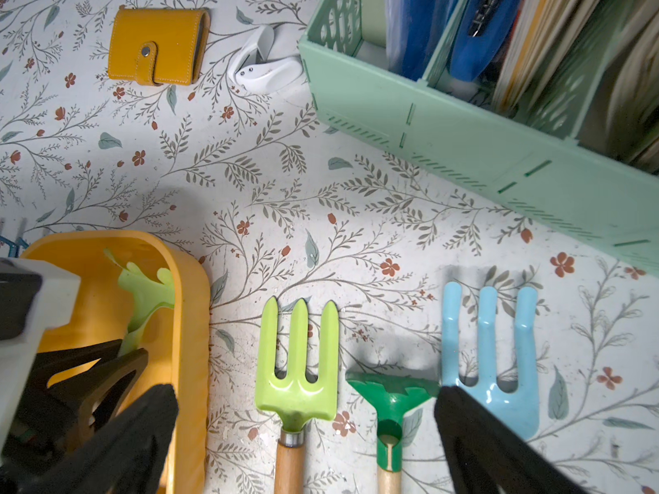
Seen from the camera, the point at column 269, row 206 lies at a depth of 0.265 m.
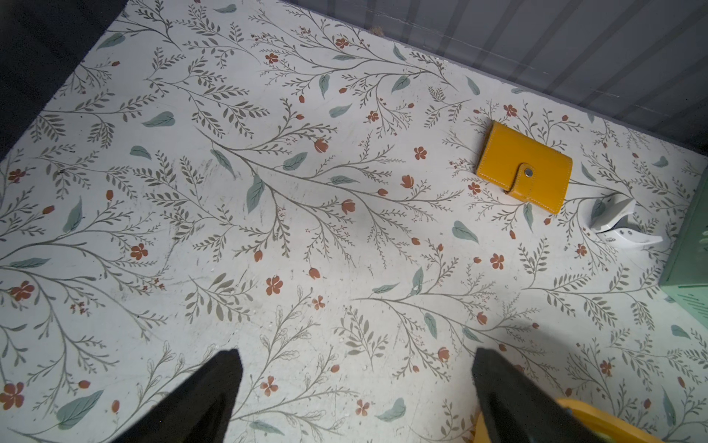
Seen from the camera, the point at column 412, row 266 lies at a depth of 0.259 m.
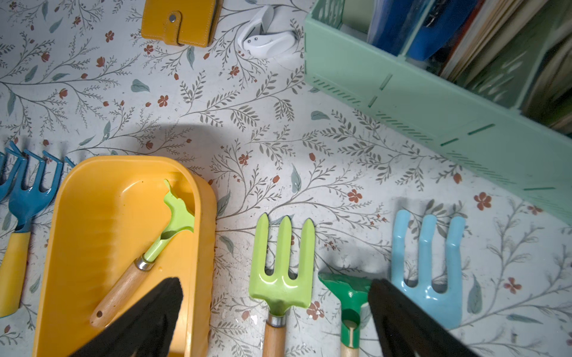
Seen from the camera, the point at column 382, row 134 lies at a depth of 0.237 m.
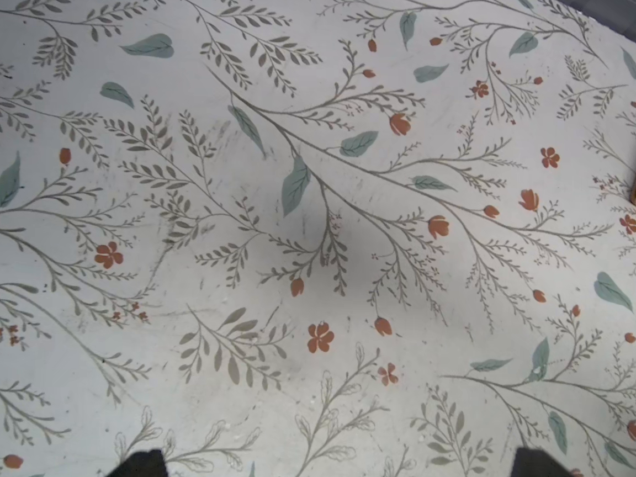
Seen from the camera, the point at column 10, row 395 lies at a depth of 0.191 m.
